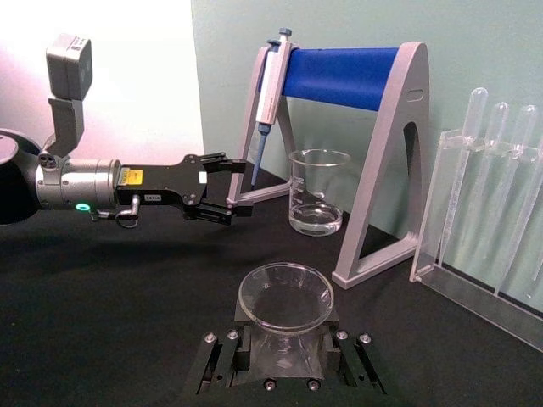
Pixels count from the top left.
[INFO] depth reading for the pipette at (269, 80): 19.5 inches
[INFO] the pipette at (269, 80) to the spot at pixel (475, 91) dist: 10.8 inches
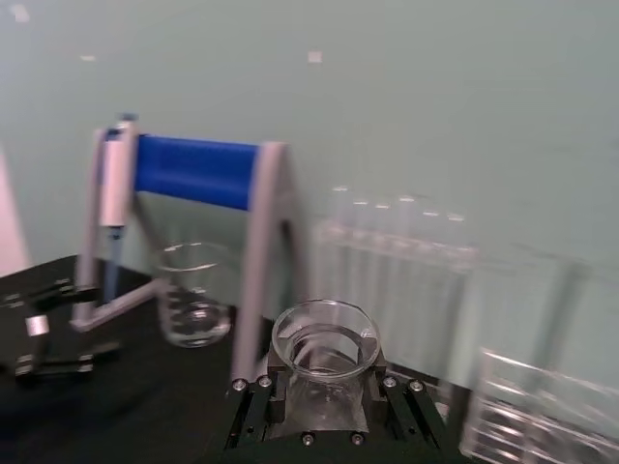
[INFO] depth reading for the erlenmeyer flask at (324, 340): 6.5 inches
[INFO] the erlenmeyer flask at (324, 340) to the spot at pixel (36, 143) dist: 32.8 inches
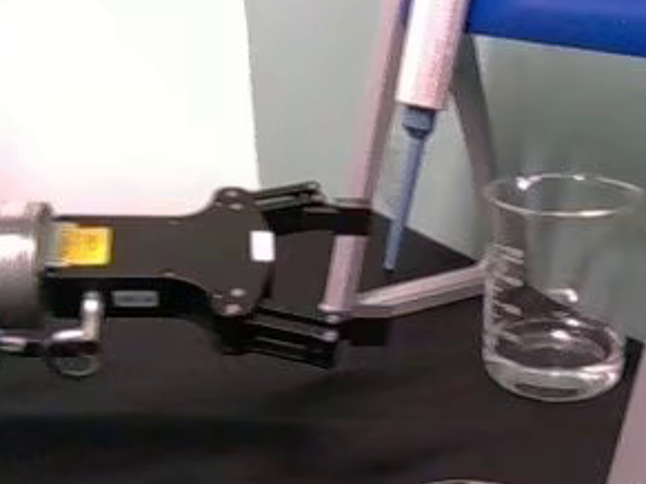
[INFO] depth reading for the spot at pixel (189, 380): 21.6 inches
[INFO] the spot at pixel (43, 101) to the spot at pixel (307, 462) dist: 25.8 inches
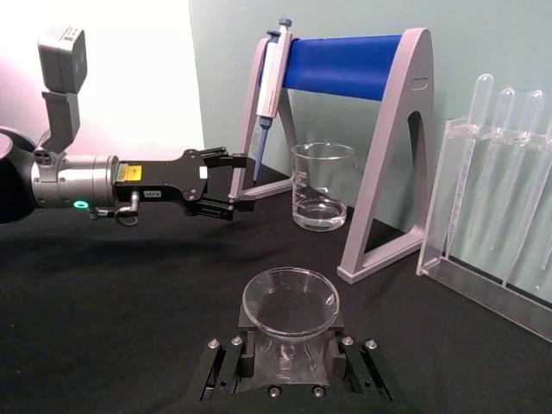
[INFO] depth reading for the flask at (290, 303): 6.4 inches
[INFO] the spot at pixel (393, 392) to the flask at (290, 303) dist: 2.4 inches
